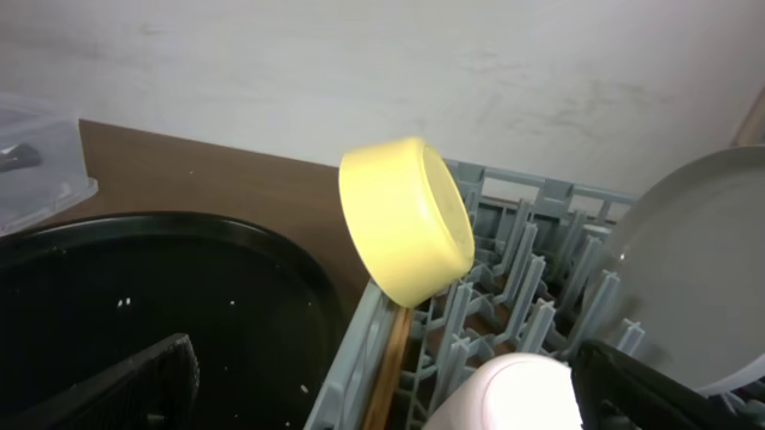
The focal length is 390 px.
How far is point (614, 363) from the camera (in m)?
0.08
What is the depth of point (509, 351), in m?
0.32
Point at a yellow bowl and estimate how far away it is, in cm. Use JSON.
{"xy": [408, 221], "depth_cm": 20.4}
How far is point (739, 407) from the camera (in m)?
0.28
